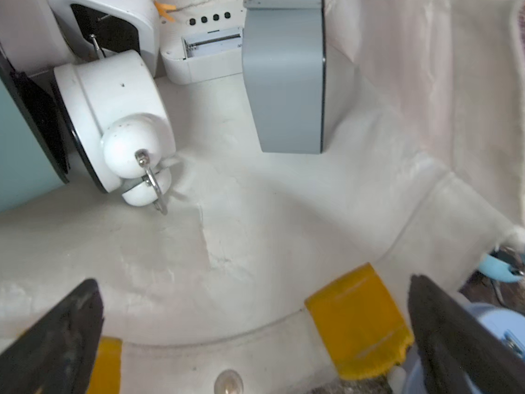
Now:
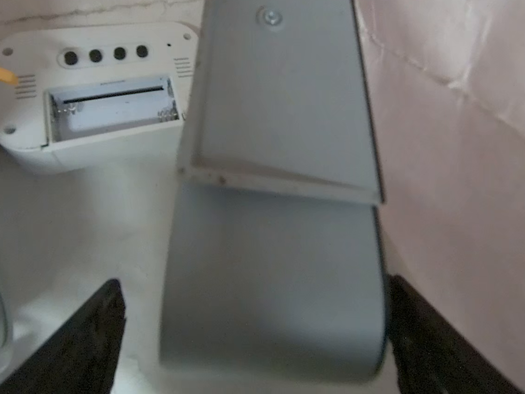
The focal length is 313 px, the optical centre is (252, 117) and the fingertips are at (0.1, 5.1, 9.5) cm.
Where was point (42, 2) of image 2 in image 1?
[175, 0]
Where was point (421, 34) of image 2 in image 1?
out of view
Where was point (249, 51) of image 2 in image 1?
out of view
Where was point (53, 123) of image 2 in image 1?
[186, 52]
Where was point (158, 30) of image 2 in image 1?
[235, 4]
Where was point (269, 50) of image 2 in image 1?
out of view
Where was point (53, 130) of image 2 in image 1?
[186, 55]
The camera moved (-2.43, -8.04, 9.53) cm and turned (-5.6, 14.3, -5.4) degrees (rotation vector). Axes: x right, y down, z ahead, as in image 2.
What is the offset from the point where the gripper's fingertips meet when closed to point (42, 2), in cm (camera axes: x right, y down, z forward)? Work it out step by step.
In image 1: (175, 0)
Lens distortion: small, but non-square pixels can throw off triangulation
Estimated depth ≈ 14.5 cm
Right of the camera ≈ -9.8 cm
Down from the camera ≈ -5.0 cm
From the fingertips = (right, down, depth) − fingertips = (-9.8, -5.0, 14.5) − (0.1, 5.1, 9.5) = (-9.9, -10.1, 5.0) cm
Would the fingertips close on that exact spot? no
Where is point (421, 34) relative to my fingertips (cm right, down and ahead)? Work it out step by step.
In image 1: out of view, so can't triangulate
Estimated depth ≈ 9.6 cm
Right of the camera = (x − centre x) × depth / focal length = (421 − 252) × 9.6 / 313 = 5.2 cm
Down from the camera = (y − centre y) × depth / focal length = (34 − 117) × 9.6 / 313 = -2.5 cm
From the fingertips = (right, down, depth) − fingertips = (5.2, -2.5, 9.6) − (0.1, 5.1, 9.5) = (5.1, -7.6, 0.1) cm
Would the fingertips close on that exact spot? no
